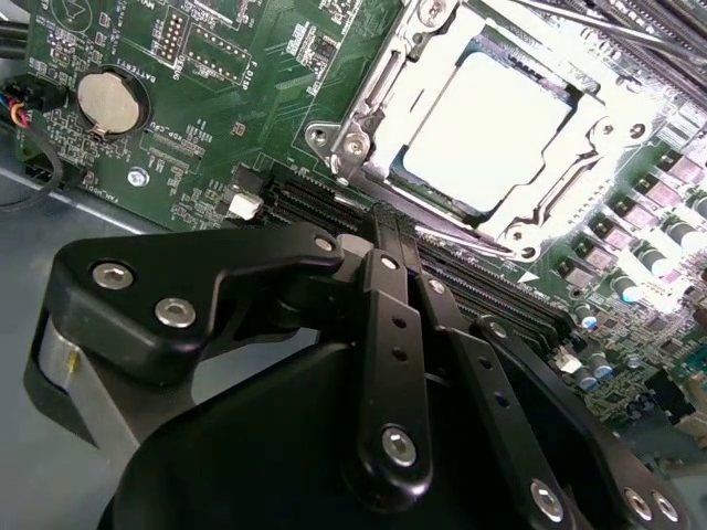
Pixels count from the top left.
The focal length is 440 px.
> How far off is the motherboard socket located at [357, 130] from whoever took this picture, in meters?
0.146m
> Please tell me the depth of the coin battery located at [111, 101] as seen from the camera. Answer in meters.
0.143m
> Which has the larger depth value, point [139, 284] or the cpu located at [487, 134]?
the cpu located at [487, 134]
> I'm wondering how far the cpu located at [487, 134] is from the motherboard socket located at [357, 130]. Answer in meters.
0.043m
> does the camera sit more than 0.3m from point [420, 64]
no
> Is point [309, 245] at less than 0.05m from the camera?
no
